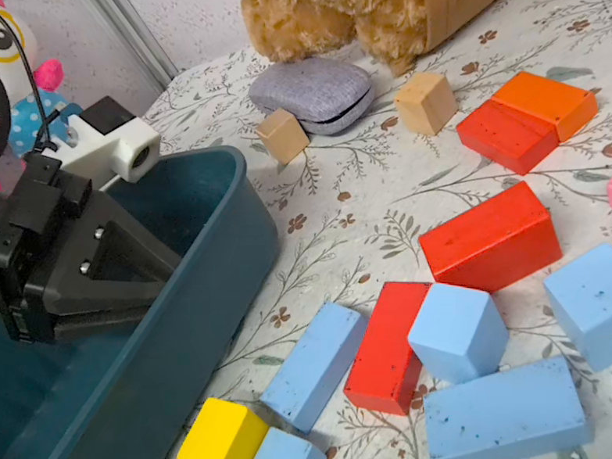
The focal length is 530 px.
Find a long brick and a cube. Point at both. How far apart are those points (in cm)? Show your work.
Long brick: at (503, 414), depth: about 20.4 cm
Cube: at (602, 305), depth: about 19.9 cm
Difference in the image plane: about 5.4 cm
Depth difference = 20.4 - 19.9 = 0.5 cm
Total distance = sqrt(difference in the image plane^2 + depth difference^2) = sqrt(5.4^2 + 0.5^2) = 5.4 cm
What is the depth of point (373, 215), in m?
0.347
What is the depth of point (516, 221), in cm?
24.7
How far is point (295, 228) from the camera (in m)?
0.379
